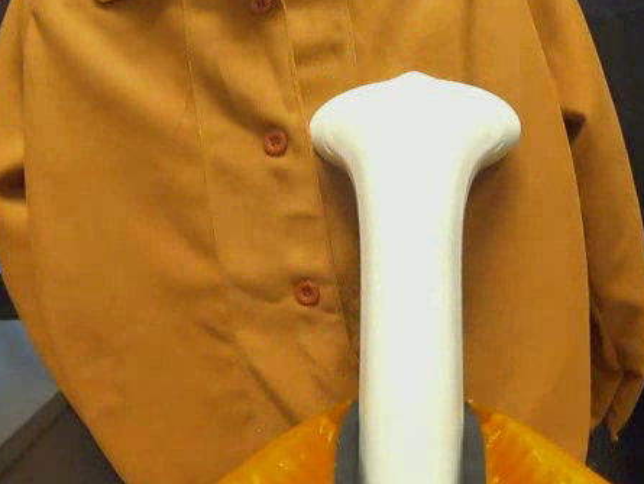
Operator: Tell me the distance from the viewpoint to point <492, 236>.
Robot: 275 mm
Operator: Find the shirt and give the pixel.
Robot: <174, 212>
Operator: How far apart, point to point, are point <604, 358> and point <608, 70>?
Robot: 638 mm
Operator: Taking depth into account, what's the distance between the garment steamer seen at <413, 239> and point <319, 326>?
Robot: 155 mm
